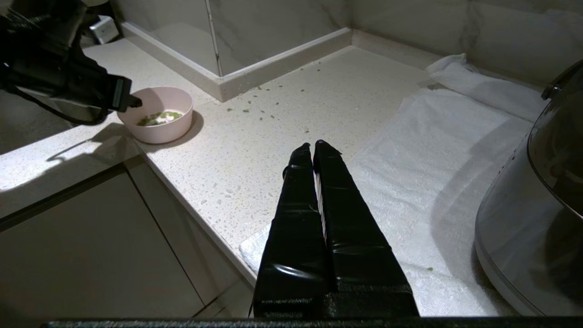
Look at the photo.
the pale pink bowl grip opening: 118 mm.
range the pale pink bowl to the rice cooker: 473 mm.
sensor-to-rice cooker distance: 229 mm.
